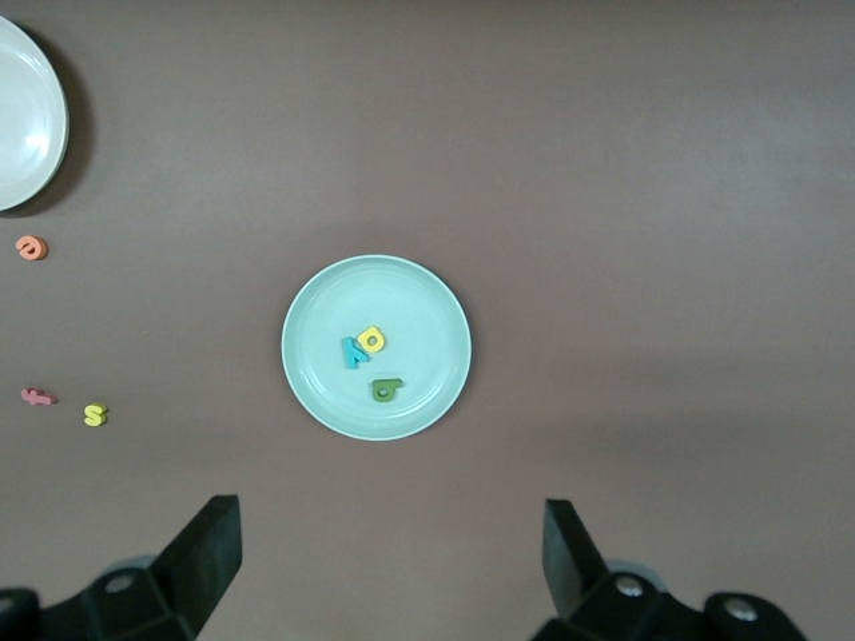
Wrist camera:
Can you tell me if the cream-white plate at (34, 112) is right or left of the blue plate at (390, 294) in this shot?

Left.

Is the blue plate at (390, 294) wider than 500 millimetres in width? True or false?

False.

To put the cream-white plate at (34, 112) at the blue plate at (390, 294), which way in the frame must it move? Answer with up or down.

Down.

